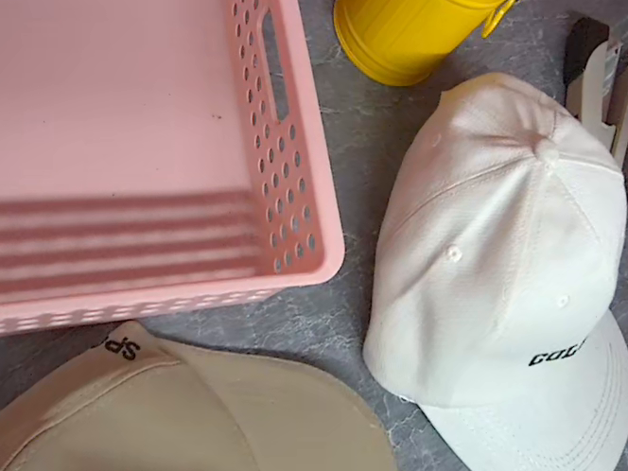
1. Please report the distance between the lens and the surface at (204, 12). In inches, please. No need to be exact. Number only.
17
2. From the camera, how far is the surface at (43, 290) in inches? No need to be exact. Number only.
13
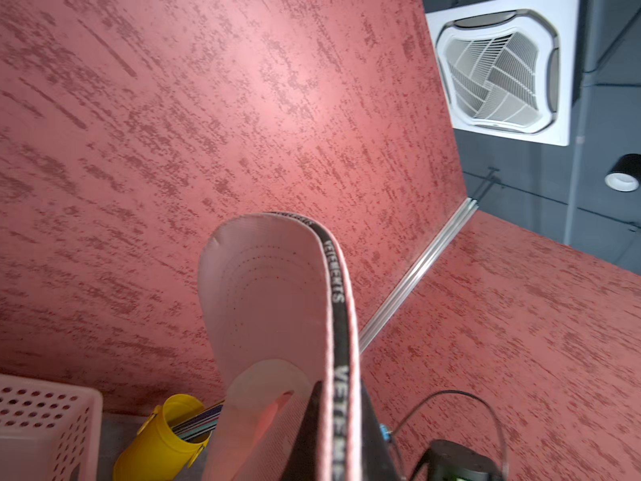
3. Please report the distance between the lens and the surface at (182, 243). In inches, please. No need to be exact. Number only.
19
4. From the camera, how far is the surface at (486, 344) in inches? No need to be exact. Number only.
27
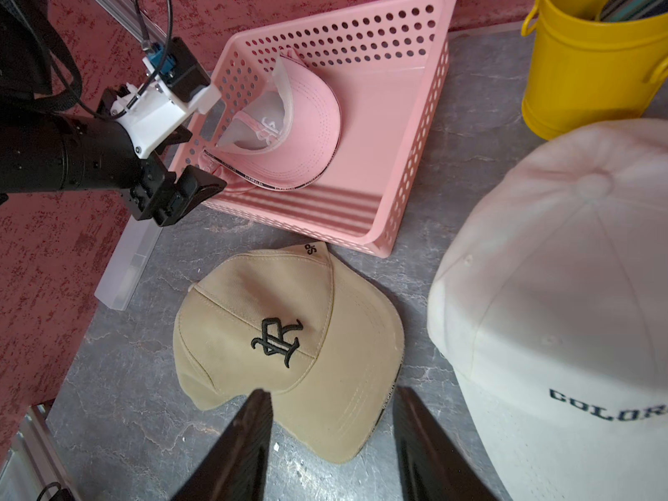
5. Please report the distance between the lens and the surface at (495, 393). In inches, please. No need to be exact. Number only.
9
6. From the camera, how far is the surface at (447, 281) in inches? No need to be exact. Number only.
8
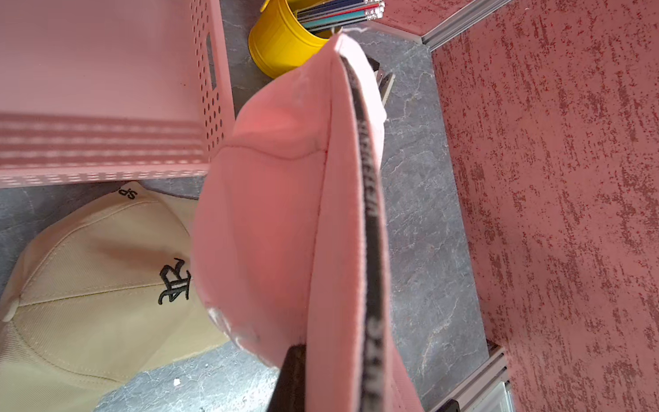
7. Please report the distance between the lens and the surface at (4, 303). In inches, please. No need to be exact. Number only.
9
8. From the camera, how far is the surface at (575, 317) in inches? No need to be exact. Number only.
25
